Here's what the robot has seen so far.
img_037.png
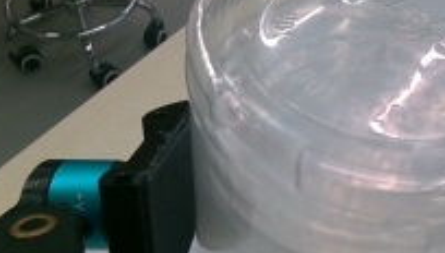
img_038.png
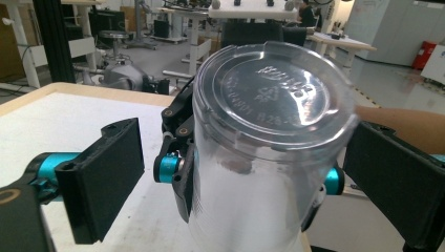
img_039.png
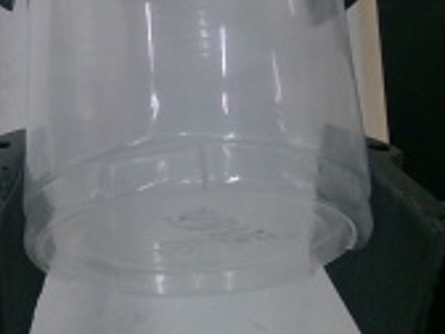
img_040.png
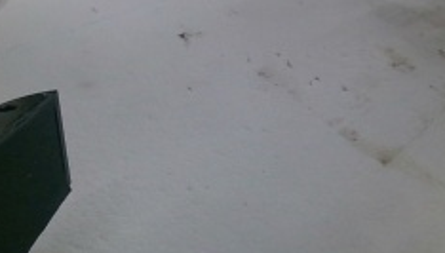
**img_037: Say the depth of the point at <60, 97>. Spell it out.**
Four feet

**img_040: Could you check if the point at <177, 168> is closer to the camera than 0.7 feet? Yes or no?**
Yes

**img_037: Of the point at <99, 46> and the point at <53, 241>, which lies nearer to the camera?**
The point at <53, 241>

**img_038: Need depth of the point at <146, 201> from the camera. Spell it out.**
One foot

